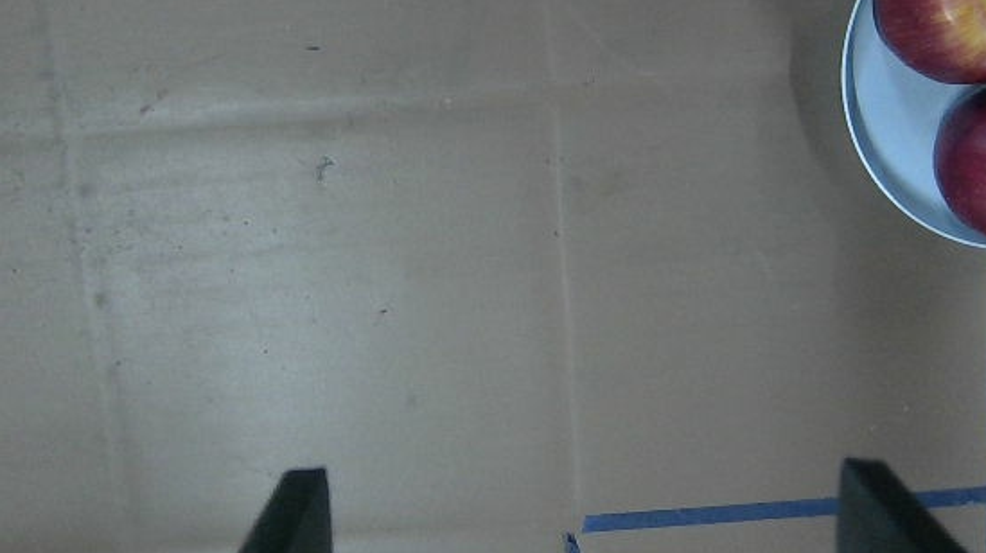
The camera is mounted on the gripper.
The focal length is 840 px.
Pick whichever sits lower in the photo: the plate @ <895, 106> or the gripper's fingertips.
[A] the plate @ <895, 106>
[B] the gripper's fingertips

B

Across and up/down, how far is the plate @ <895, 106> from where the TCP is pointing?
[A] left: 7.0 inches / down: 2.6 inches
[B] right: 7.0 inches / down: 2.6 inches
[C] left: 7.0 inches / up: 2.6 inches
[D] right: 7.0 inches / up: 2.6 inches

D

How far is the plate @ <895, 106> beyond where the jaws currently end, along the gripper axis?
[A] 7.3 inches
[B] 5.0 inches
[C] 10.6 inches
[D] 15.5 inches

C

